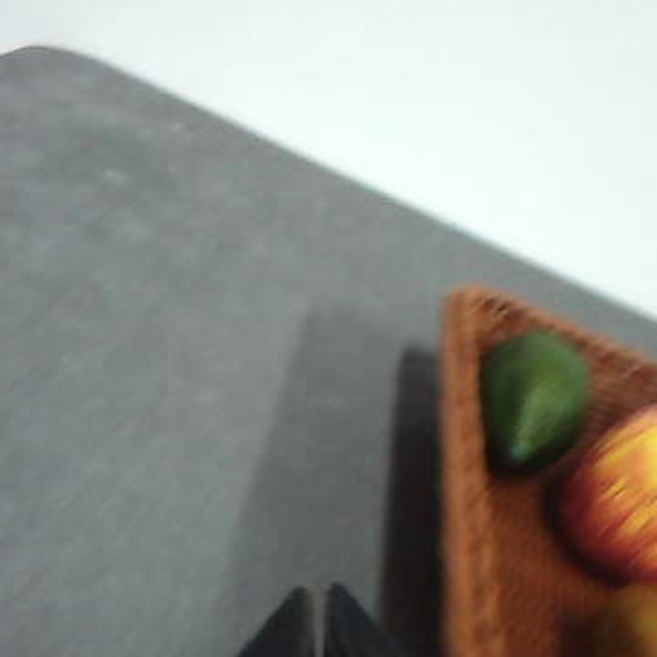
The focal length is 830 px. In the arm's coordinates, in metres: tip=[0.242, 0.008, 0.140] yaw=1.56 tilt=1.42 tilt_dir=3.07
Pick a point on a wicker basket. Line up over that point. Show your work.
Wicker basket: pixel (475, 521)
Spot straight below the gripper: below the picture
Gap right in the picture ≈ 0.076 m
Gap up in the picture ≈ 0.127 m
Picture right, in the arm's axes = (cos(yaw), sin(yaw)) = (cos(1.56), sin(1.56)) = (0.011, 1.000)
Picture up, in the arm's axes = (-sin(yaw), cos(yaw)) = (-1.000, 0.011)
Move = gap right × picture right + gap up × picture up = 0.076 × (0.011, 1.000) + 0.127 × (-1.000, 0.011) = (-0.126, 0.077) m
Target = tip + move = (0.242, 0.008) + (-0.126, 0.077) = (0.116, 0.085) m
Length of the move = √((-0.126)² + 0.077²) = 0.148 m
Lined up before moving (within 0.02 m)? 0.148 ≥ 0.02, so no
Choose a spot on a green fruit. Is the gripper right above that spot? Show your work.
Green fruit: pixel (535, 396)
Spot straight below the gripper: below the picture
Gap right in the picture ≈ 0.124 m
Gap up in the picture ≈ 0.239 m
Picture right, in the arm's axes = (cos(yaw), sin(yaw)) = (cos(1.56), sin(1.56)) = (0.011, 1.000)
Picture up, in the arm's axes = (-sin(yaw), cos(yaw)) = (-1.000, 0.011)
Move = gap right × picture right + gap up × picture up = 0.124 × (0.011, 1.000) + 0.239 × (-1.000, 0.011) = (-0.238, 0.127) m
Target = tip + move = (0.242, 0.008) + (-0.238, 0.127) = (0.004, 0.135) m
Length of the move = √((-0.238)² + 0.127²) = 0.270 m
Lined up (within 0.02 m)? 0.270 ≥ 0.02, so no
